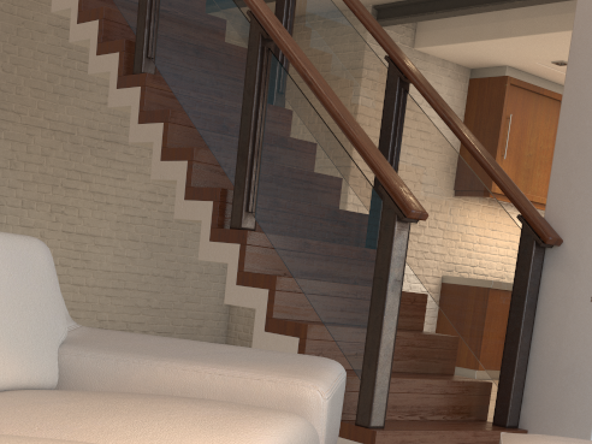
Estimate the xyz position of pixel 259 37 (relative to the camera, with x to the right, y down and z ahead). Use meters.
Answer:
(-0.16, -0.81, 5.10)

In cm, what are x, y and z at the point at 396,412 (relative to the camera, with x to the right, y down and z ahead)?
(45, 83, 460)

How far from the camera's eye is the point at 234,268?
5042 millimetres

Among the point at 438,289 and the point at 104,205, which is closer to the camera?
the point at 438,289

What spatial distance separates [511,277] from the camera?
4.95 m

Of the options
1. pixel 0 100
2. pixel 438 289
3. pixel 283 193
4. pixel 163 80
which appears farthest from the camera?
pixel 0 100

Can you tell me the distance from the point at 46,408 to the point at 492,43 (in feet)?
25.2

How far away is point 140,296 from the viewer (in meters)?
9.85

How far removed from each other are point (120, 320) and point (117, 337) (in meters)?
6.94

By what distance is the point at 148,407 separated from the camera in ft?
6.95

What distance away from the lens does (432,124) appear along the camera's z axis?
548cm

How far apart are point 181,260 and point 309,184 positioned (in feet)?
18.1

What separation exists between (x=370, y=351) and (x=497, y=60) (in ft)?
19.8

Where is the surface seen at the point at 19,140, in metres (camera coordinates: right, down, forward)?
(-2.27, -0.64, 9.11)

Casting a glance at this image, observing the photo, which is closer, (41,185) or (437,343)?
(437,343)

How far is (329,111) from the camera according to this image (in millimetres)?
4648

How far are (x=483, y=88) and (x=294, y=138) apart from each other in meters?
5.57

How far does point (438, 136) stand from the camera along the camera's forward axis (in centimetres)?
544

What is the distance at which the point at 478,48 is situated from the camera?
9.46m

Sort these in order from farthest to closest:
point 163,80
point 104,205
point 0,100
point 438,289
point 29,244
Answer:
point 104,205, point 0,100, point 163,80, point 438,289, point 29,244

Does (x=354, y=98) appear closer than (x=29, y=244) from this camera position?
No

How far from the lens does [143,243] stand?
9869 mm

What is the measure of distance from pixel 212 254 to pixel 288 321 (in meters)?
0.68
